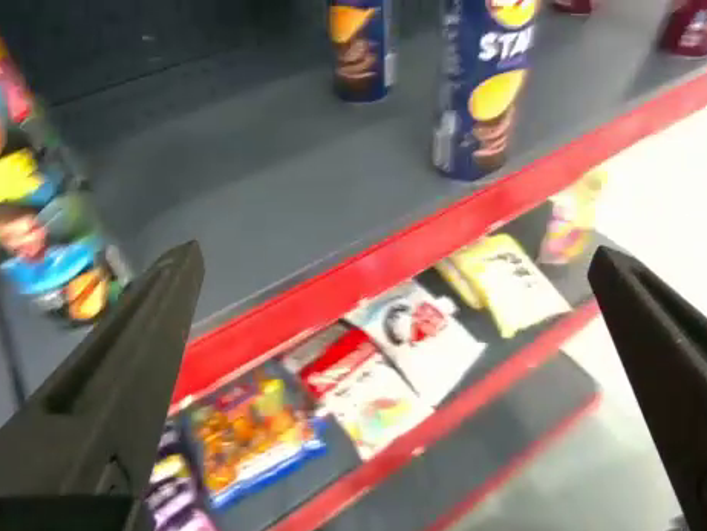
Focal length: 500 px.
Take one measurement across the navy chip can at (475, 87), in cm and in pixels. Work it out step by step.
True size ≈ 6.1 cm
Endpoints: (442, 85), (520, 91)
Size in the image = √((520 − 442)² + (91 − 85)²) = 78 px
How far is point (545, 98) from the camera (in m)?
0.52
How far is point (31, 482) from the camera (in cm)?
6.5
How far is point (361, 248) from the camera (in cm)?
39.3
